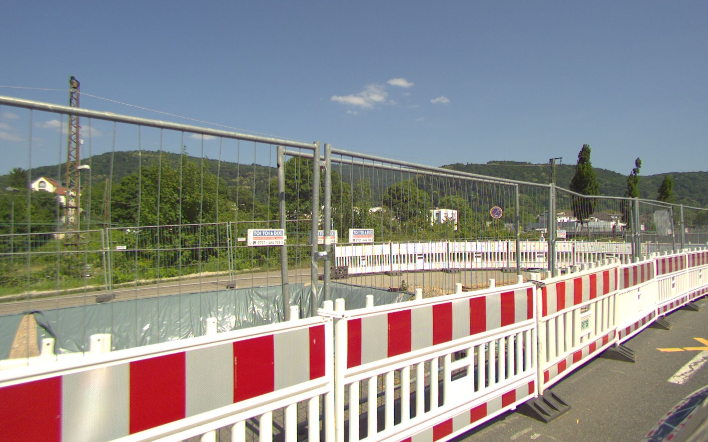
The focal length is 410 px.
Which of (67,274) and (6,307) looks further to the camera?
(67,274)

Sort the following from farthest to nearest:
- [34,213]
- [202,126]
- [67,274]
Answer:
[34,213], [67,274], [202,126]

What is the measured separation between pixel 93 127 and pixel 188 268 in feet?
53.6

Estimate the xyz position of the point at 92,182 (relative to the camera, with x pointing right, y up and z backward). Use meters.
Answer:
(-1.15, 0.16, -1.77)

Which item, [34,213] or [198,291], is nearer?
[198,291]

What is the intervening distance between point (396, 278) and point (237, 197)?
11.2 metres

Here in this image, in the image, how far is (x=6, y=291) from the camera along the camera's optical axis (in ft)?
47.7

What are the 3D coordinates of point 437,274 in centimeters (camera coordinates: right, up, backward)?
(282, -175, -1397)

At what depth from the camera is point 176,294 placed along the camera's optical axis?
1148 centimetres

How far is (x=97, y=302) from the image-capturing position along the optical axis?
11.0 metres

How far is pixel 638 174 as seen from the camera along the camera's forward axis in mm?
28317

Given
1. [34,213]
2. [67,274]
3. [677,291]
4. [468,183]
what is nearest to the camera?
[468,183]

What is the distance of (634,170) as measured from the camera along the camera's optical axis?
28335 mm

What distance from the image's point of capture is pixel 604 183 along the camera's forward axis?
23.5 meters

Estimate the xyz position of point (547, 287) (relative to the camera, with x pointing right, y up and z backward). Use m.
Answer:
(4.89, -1.61, -10.52)

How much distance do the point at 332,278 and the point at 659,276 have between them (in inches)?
351

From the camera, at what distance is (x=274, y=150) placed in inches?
93.0

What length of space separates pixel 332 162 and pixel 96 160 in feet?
4.40

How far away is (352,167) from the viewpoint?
3.09 meters

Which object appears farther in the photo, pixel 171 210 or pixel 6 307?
pixel 171 210

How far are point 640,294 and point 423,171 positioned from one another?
4.07 metres

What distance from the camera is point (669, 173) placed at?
3276 centimetres

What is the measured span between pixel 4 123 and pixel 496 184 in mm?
3790
